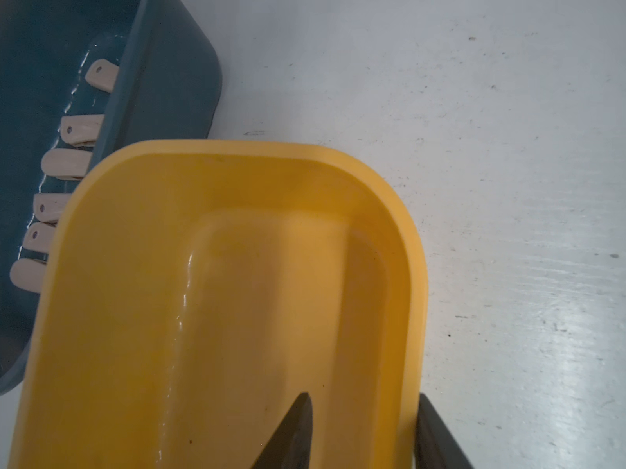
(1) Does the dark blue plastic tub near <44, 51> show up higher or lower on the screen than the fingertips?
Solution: higher
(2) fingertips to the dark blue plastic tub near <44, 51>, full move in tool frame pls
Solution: 9.1 in left, 4.9 in up, 7.1 in forward
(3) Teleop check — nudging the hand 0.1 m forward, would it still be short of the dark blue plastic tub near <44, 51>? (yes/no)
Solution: yes
